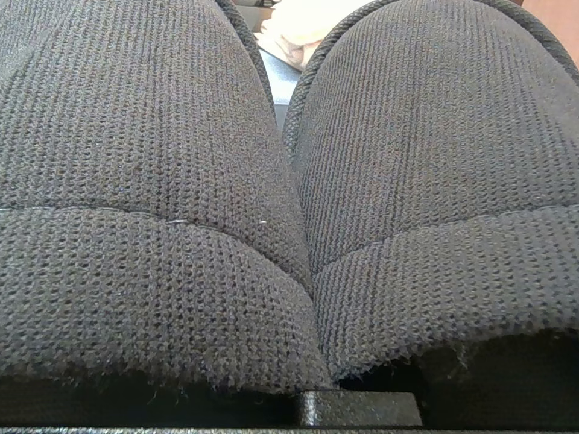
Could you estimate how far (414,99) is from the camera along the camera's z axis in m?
0.094

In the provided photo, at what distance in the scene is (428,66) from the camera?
0.320 feet

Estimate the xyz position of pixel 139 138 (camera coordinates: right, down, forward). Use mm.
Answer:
(-27, -14, 68)

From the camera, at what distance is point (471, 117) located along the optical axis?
0.289 ft

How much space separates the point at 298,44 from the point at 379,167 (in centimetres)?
71.3

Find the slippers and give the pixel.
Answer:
(263, 199)

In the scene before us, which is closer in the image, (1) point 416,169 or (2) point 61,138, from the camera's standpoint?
(2) point 61,138

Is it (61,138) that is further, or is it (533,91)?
(533,91)

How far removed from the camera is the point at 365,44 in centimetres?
10.9

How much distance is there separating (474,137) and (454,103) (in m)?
0.011

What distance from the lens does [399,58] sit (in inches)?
3.99

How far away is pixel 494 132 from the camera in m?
0.084

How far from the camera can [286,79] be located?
68.5cm

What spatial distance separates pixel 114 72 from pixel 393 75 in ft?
0.216

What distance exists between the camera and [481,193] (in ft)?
0.256

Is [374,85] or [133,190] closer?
[133,190]

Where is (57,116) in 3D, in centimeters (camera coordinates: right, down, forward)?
(-4.1, -1.8, 6.6)

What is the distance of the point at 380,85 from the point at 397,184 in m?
0.030
